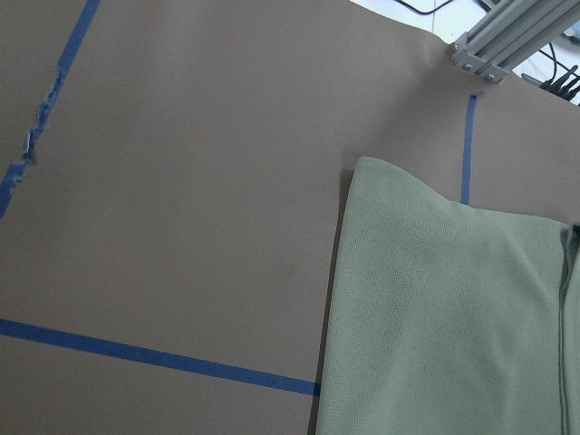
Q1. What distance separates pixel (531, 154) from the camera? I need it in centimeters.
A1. 49.4 cm

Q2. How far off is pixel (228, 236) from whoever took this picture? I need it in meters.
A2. 0.349 m

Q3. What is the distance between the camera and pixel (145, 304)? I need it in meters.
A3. 0.314 m

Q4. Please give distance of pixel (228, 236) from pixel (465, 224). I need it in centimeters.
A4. 24.6 cm

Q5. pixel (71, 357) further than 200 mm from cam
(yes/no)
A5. yes

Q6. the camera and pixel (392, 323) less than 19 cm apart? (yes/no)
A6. no

